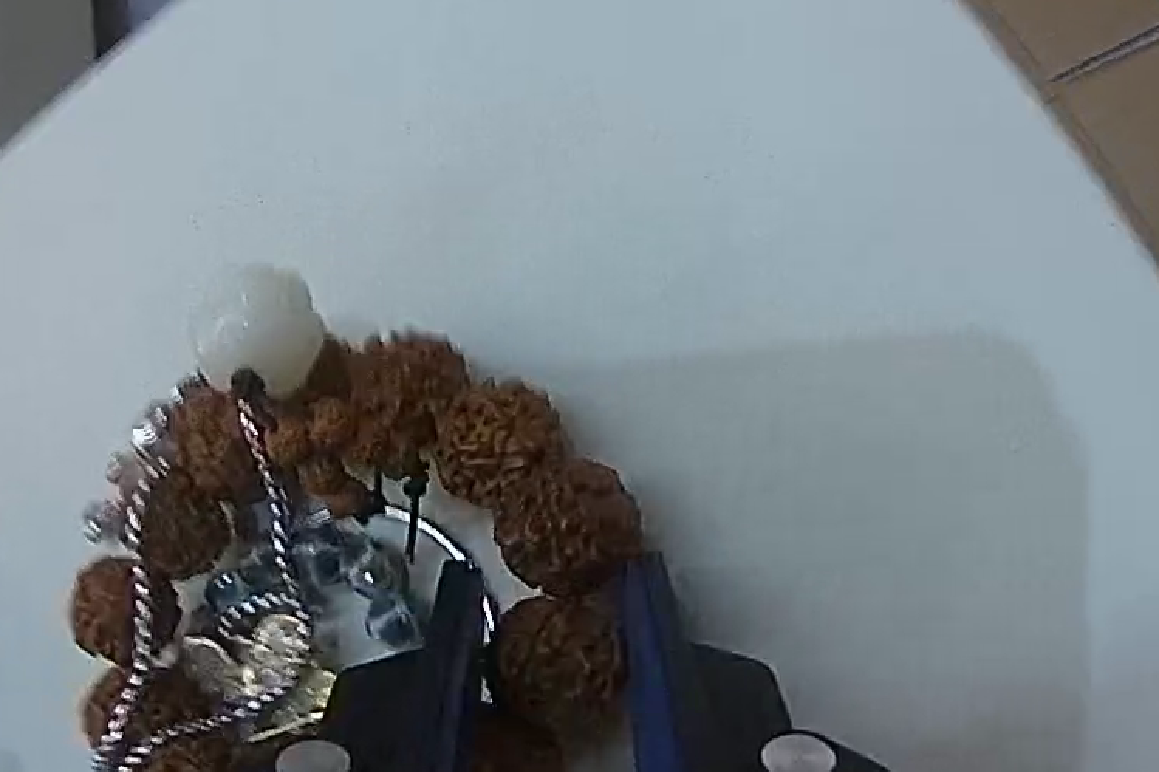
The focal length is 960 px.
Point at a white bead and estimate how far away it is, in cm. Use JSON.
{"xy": [257, 328], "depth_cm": 12.0}
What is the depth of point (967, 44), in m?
0.129
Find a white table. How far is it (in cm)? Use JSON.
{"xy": [703, 146], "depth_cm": 14.4}
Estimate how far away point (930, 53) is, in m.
0.131
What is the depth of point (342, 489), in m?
0.136
